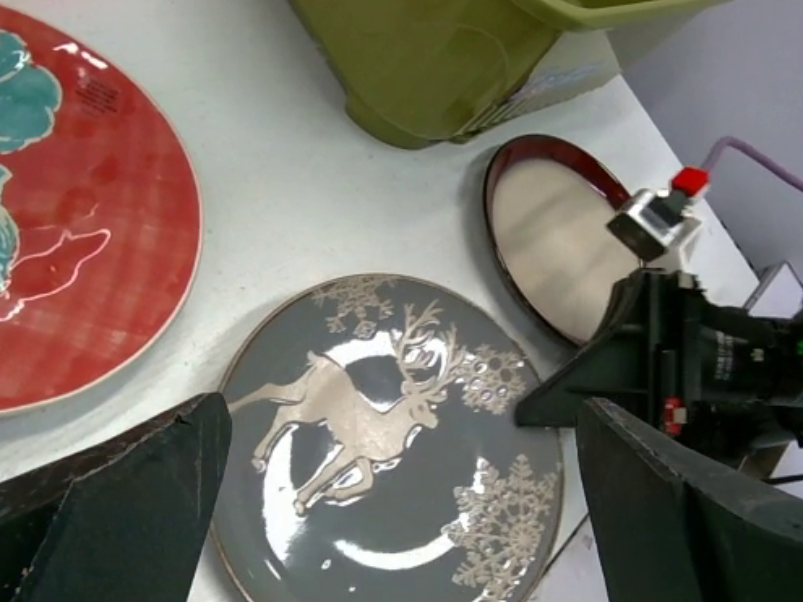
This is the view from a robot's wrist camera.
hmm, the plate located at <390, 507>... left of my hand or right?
Left
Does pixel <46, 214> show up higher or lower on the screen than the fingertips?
Higher
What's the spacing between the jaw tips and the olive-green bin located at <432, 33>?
29.1 cm
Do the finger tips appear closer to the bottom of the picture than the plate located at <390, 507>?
No
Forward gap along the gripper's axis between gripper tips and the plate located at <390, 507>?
7.7 cm
